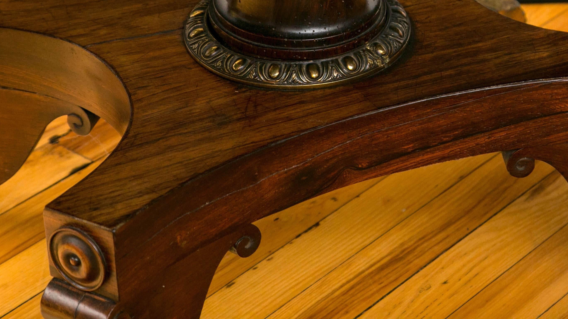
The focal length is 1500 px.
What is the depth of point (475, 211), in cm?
176.3
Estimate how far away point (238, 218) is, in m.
1.43
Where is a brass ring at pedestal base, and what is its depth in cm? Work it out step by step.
Pixel: (298, 68)
Endpoints: (191, 55), (401, 52)
Size in pixels = √((401 − 191)² + (55 − 52)²) = 210 px
Actual size ≈ 21.5 cm
Depth = focal length × actual size ÷ size in pixels = 1500 × 21.5 ÷ 210 = 153.6 cm
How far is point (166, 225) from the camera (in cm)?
136.9
